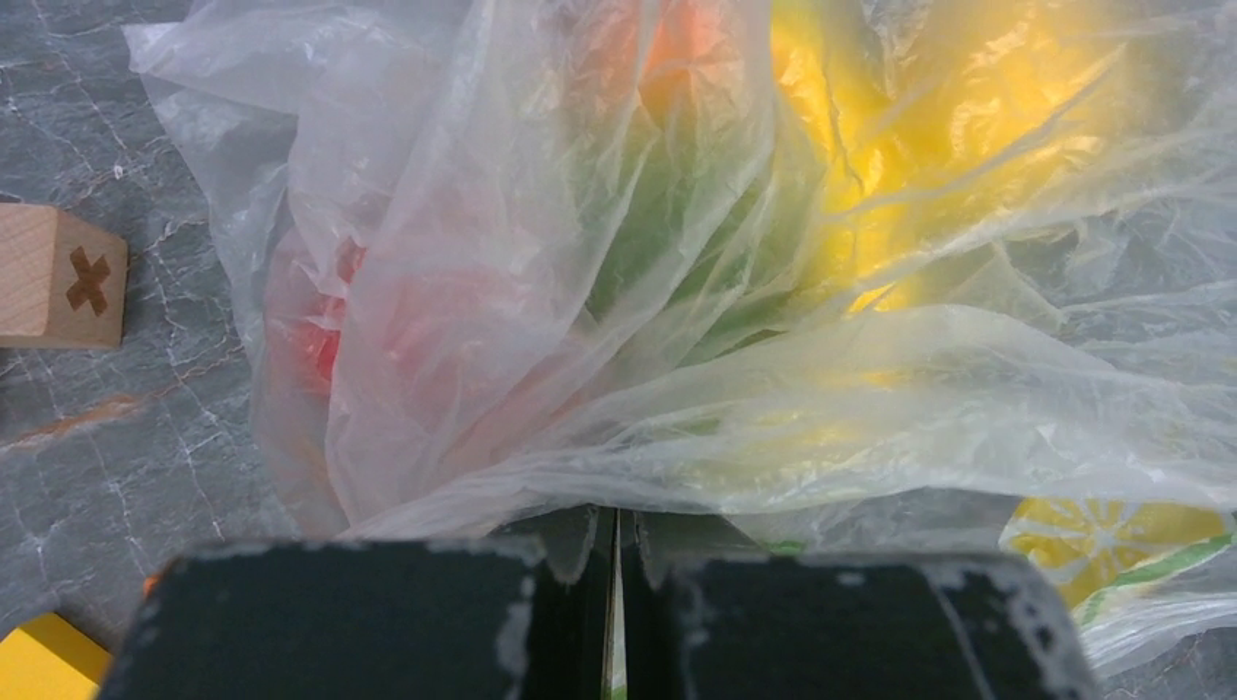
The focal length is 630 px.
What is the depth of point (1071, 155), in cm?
18.8
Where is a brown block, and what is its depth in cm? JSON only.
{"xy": [61, 258], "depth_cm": 14.4}
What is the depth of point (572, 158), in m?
0.161
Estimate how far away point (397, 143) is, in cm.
15.6
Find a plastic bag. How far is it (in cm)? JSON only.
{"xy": [735, 258], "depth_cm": 16.7}
